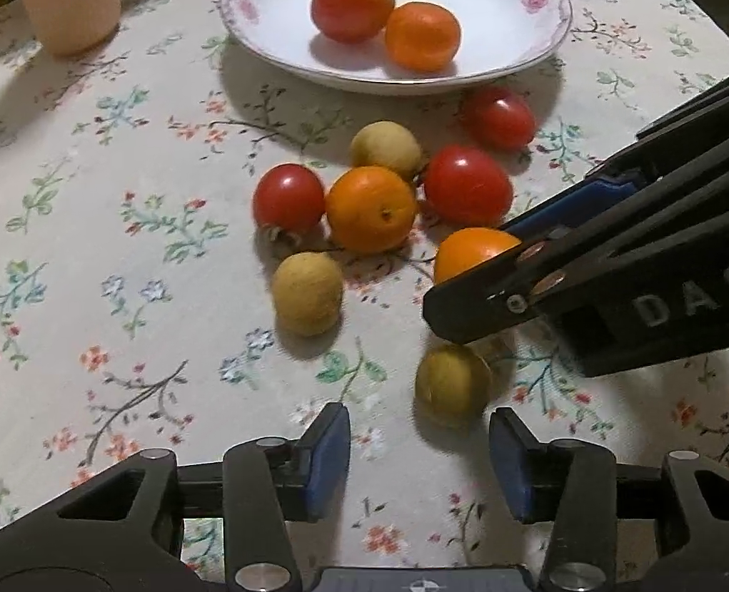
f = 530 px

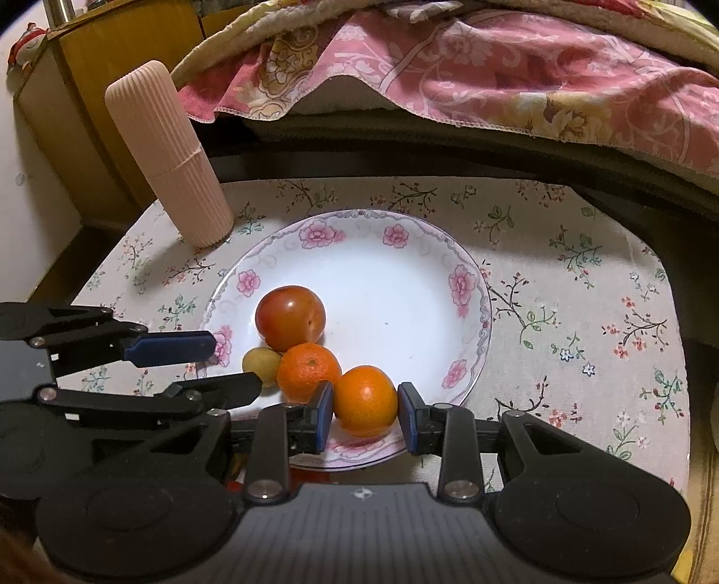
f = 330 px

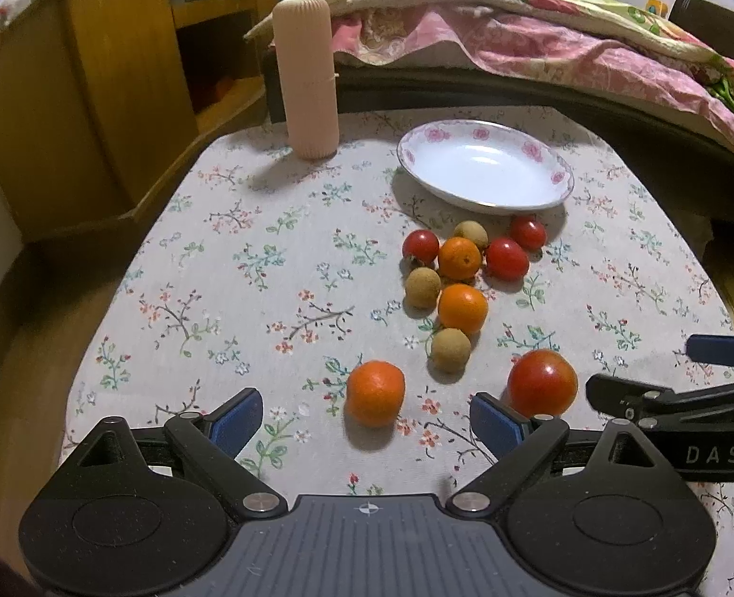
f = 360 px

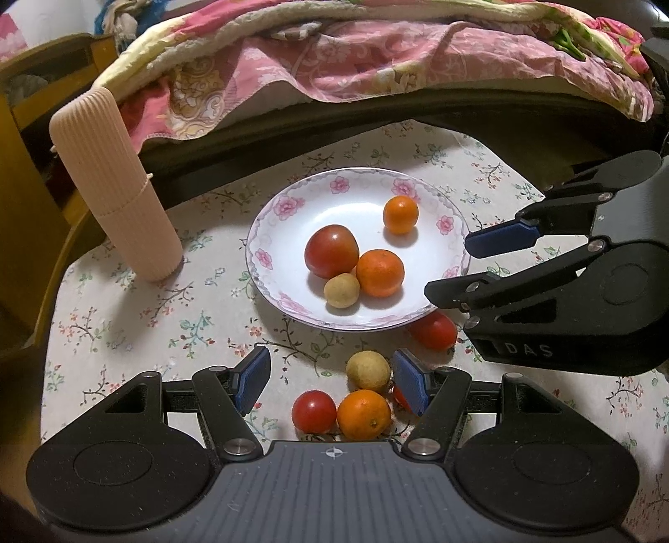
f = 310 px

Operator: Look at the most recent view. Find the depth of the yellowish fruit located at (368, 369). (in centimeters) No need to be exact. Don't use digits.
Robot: eighteen centimetres
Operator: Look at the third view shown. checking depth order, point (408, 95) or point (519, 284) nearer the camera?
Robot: point (519, 284)
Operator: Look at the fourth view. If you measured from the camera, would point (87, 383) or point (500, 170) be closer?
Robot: point (87, 383)
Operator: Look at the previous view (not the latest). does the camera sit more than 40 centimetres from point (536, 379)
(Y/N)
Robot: N
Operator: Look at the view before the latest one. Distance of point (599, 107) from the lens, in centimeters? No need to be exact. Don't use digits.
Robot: thirty-nine centimetres
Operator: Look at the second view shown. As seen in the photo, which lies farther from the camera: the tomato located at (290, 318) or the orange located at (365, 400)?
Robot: the tomato
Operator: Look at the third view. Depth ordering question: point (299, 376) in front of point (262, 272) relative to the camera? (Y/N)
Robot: Y
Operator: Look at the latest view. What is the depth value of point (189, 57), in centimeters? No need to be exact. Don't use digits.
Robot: twenty-three centimetres
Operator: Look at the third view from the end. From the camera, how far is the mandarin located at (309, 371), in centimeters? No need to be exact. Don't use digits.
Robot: seventeen centimetres
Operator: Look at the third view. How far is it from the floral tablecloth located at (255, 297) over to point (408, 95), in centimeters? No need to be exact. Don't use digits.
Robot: thirty-three centimetres
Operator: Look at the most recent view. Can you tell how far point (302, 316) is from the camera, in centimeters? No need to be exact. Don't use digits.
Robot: twenty centimetres
